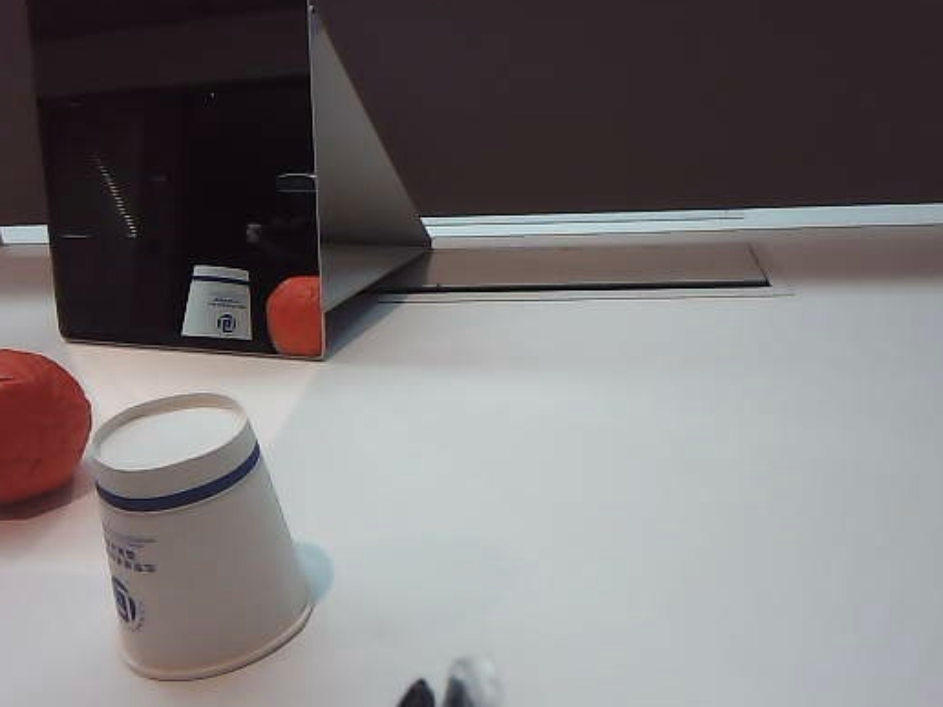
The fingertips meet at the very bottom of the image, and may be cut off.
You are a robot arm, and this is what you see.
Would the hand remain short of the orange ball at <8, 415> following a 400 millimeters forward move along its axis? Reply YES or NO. NO
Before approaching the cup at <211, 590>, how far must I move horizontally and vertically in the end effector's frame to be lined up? Left by 0.104 meters, down by 0.140 meters
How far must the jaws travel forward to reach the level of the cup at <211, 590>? 0.147 meters
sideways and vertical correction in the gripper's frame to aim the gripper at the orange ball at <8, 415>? Left by 0.227 meters, down by 0.133 meters
